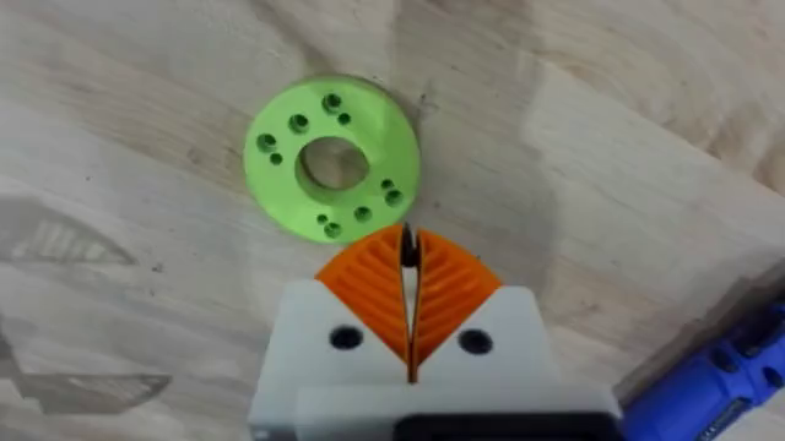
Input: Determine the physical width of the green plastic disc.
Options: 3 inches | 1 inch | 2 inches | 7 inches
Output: 3 inches
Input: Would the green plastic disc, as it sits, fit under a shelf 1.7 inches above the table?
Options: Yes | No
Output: Yes
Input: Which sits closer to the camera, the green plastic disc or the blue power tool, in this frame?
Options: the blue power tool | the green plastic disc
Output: the green plastic disc
